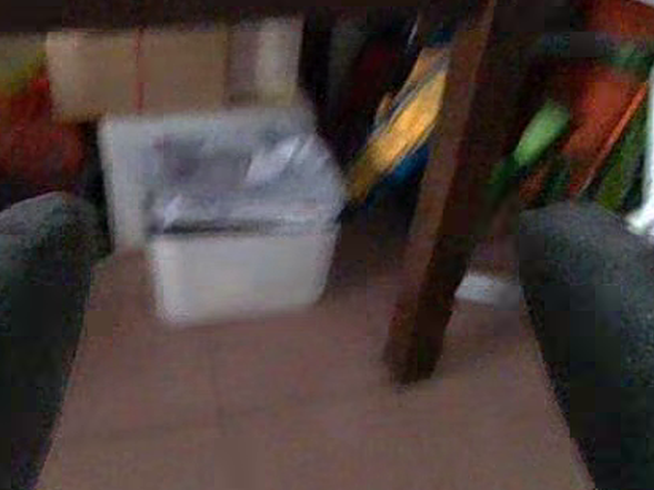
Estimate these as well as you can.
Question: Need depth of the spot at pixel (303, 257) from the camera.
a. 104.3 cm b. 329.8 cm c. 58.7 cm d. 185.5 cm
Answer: a.

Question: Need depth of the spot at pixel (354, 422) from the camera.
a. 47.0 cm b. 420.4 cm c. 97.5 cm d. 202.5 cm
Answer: c.

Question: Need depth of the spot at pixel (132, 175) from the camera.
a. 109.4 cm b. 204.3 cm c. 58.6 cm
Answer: a.

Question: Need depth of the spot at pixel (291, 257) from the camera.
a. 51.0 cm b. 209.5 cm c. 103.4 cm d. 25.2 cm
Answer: c.

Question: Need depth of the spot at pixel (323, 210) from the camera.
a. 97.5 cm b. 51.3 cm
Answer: a.

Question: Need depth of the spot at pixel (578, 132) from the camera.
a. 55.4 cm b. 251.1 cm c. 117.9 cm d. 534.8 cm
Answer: c.

